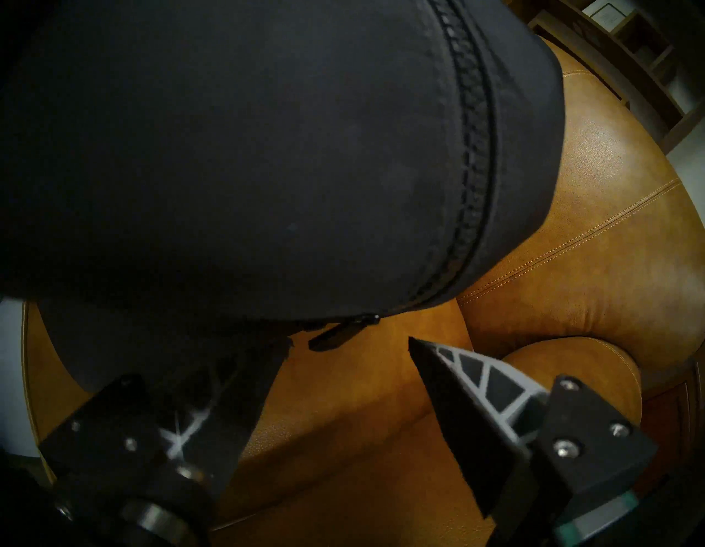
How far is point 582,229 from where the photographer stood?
36.1 cm

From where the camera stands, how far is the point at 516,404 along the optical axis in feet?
0.227

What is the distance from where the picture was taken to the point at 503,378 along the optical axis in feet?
0.262

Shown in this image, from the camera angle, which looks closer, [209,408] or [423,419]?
[209,408]

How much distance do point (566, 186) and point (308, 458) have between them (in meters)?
0.503

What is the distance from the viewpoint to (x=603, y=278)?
34.5 centimetres

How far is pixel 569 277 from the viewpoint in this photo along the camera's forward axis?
14.53 inches

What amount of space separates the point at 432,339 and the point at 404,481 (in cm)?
18.9

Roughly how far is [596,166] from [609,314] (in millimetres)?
235

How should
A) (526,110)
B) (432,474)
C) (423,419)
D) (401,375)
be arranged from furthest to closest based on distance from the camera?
(401,375) → (423,419) → (432,474) → (526,110)

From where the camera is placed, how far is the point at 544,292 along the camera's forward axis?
387mm

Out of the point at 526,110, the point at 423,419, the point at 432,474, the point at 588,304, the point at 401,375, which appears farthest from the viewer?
the point at 588,304

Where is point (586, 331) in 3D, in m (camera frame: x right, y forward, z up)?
(0.384, 0.373, -0.103)

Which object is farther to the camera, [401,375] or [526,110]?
[401,375]

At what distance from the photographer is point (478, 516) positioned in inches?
4.67

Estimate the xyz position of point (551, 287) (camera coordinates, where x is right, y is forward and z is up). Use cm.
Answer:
(31.4, 38.2, -3.1)

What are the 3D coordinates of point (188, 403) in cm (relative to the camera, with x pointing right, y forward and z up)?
(-4.4, 6.8, -3.8)

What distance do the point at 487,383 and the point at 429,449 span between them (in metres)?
0.143

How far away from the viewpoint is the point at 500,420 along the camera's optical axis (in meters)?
0.067

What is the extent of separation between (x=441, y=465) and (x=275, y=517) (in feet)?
0.378

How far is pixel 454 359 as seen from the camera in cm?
9.7

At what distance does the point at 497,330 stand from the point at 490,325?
0.045 feet
